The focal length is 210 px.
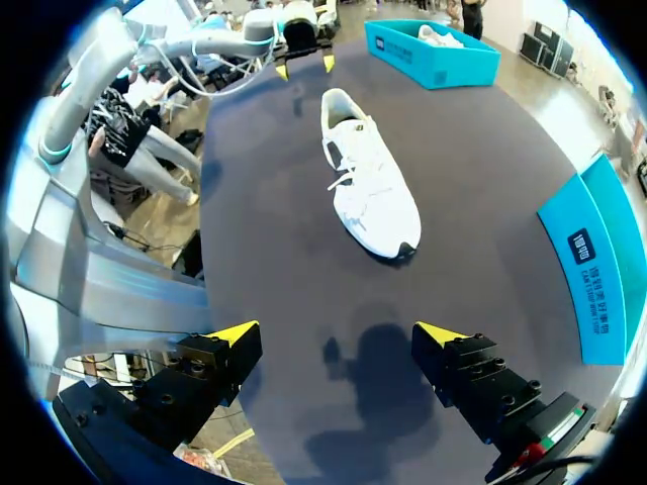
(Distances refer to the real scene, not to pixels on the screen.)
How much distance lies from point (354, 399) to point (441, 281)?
0.21 m

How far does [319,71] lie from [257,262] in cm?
64.8

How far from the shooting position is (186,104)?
2685mm

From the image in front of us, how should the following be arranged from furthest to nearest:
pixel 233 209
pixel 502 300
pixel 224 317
pixel 233 209
pixel 224 317
pixel 502 300

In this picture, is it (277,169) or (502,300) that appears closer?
(502,300)

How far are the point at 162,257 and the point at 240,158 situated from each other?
168.3cm

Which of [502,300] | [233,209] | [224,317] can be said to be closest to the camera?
[502,300]

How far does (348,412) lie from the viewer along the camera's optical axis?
0.800 feet

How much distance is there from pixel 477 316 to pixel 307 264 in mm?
274

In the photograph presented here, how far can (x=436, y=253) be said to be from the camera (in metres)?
0.29

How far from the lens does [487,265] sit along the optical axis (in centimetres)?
27.2

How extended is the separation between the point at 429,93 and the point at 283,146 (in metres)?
0.40

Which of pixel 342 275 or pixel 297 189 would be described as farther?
pixel 297 189

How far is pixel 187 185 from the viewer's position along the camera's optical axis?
1617mm

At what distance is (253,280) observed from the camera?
33.4cm

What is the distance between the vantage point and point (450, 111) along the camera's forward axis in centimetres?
38.0

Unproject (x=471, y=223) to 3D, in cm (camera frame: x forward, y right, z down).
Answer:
(29.7, 21.8, -4.0)

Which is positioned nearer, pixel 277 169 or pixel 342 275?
pixel 342 275

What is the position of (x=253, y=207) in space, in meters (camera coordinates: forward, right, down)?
(0.380, -0.162, -0.078)

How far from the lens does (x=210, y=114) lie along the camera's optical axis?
0.58m

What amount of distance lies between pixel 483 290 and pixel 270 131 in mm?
553

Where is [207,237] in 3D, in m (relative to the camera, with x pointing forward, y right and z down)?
(0.382, -0.270, -0.022)

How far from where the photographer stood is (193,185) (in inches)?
62.45
